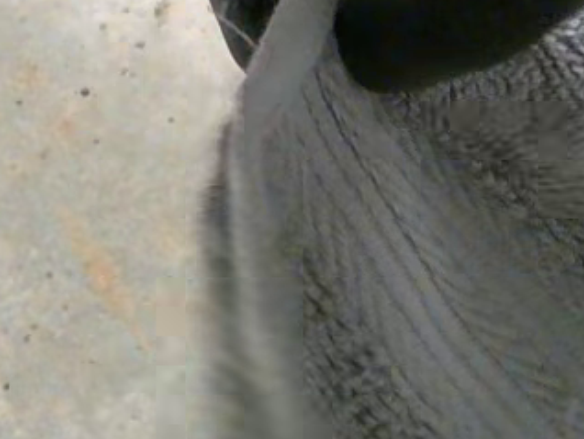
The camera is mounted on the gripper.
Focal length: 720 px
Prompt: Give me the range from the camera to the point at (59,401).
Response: 22.8 inches

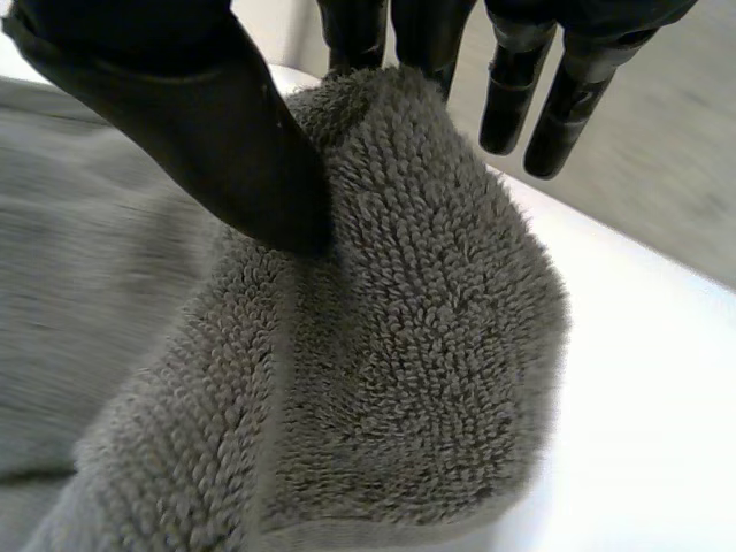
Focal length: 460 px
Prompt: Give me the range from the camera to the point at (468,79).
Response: 26.8 inches

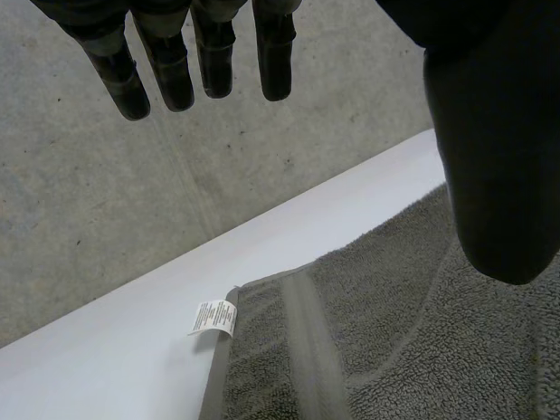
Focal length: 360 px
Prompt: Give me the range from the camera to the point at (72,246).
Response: 22.9 inches

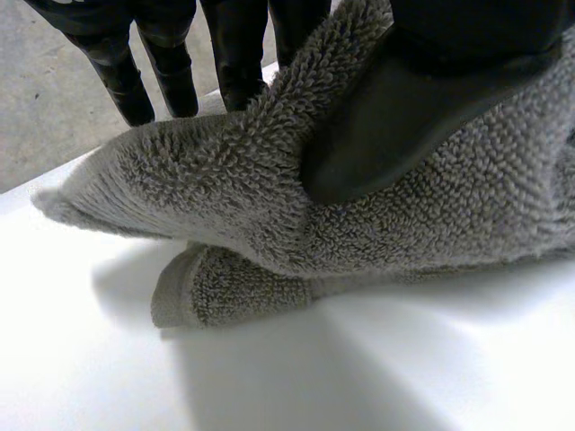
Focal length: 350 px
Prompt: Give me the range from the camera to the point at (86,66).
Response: 20.7 inches

